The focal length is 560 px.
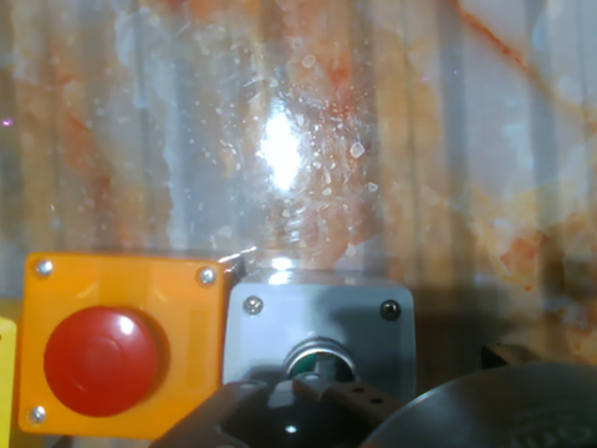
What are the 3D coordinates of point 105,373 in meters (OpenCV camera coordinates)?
(-0.070, 0.054, 0.205)

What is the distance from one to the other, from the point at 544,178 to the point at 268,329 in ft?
0.552

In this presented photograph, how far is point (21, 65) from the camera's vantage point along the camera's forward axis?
0.954 ft

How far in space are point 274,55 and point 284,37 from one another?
10 millimetres

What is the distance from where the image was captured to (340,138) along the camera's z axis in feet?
0.946

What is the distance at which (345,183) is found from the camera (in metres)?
0.288

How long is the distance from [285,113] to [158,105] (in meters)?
0.065

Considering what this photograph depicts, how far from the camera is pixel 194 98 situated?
0.950 ft

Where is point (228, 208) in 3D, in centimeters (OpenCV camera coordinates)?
(-3.6, -0.8, 29.0)

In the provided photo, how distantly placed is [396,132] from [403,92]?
2.1 centimetres

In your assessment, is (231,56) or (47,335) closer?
(47,335)

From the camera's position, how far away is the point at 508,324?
288 millimetres

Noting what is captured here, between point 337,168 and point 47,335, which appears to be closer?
point 47,335

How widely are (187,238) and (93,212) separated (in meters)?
0.049

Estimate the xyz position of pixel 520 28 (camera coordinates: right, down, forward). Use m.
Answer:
(0.114, -0.100, 0.287)

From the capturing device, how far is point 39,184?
0.291 metres

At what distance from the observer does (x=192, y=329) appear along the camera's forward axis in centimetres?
22.4

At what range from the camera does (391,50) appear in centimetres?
28.8

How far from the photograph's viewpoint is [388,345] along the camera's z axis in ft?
0.702

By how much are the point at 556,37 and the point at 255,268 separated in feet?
0.639

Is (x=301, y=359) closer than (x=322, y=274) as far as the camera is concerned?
Yes
